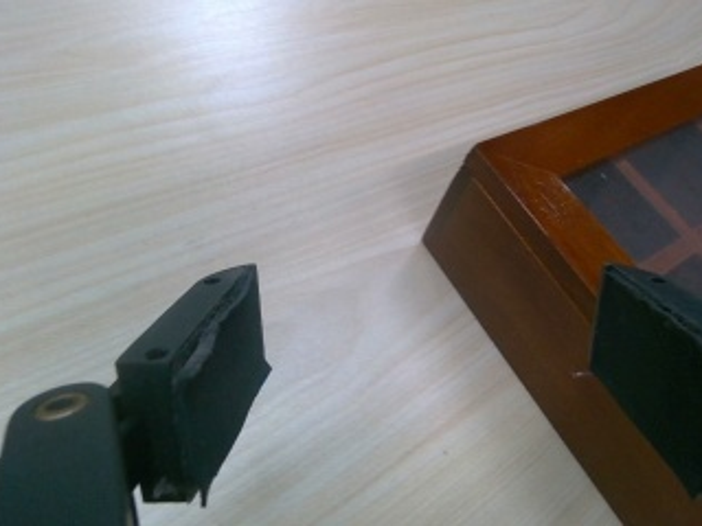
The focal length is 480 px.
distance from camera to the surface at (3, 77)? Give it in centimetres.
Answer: 21.7 centimetres
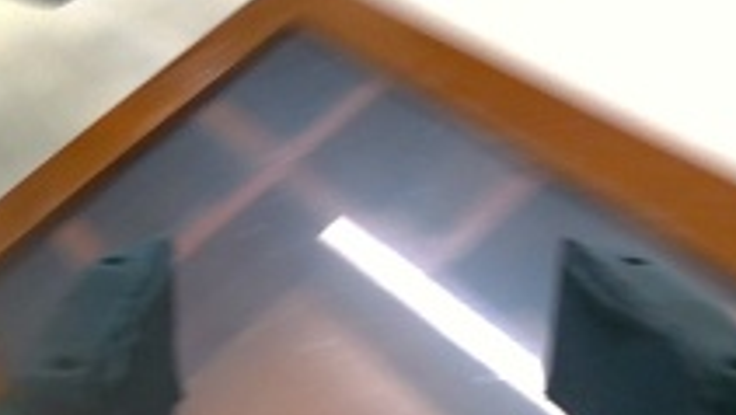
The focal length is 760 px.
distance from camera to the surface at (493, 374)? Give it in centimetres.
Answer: 23.1 centimetres
